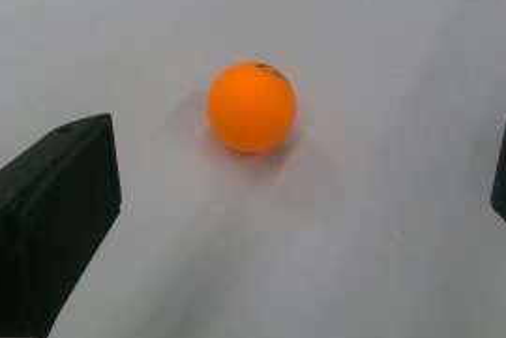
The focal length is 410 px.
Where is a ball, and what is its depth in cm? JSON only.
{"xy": [252, 106], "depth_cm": 16.8}
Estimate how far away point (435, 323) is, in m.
0.159
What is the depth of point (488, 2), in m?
0.304
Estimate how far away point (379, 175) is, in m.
0.197
